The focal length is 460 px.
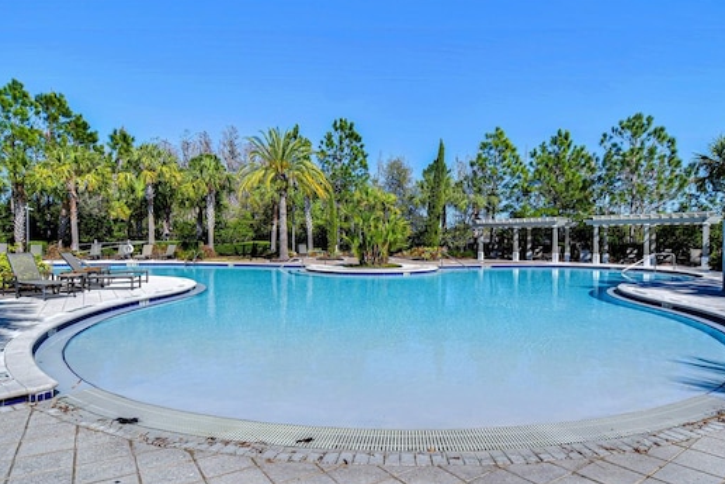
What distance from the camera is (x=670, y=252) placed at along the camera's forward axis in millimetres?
20684

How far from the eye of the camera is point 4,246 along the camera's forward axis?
48.1 feet

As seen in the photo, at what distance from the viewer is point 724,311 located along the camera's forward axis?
7.91m

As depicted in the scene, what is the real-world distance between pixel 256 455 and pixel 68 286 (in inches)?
389

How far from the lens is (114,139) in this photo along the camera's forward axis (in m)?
32.0

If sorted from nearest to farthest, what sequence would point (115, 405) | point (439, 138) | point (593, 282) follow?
point (115, 405), point (593, 282), point (439, 138)

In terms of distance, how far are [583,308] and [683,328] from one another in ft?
7.93

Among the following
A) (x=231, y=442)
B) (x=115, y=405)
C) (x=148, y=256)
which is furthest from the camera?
(x=148, y=256)

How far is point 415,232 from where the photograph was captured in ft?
99.6

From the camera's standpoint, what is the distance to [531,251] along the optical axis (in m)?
25.2

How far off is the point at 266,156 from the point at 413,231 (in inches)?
478

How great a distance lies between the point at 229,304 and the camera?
1101 cm

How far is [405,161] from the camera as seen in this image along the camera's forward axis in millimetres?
34969

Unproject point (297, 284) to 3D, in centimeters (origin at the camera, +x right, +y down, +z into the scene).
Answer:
(-203, 134, 1480)

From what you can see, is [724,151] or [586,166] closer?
[724,151]

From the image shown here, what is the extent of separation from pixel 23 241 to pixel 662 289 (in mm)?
26638

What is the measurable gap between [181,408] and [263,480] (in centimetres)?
227

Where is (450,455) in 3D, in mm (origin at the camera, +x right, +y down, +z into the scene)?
(576, 1378, 2968)

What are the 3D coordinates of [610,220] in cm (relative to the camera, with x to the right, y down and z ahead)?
(1196, -106, 2127)

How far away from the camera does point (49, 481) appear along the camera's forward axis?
2.68m

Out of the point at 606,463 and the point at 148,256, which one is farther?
the point at 148,256

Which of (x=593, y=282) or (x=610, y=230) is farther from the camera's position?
(x=610, y=230)

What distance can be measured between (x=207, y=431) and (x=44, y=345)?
4.49m
